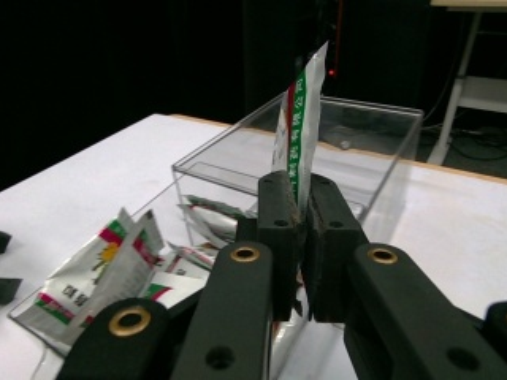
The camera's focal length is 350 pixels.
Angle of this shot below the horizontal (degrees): 35
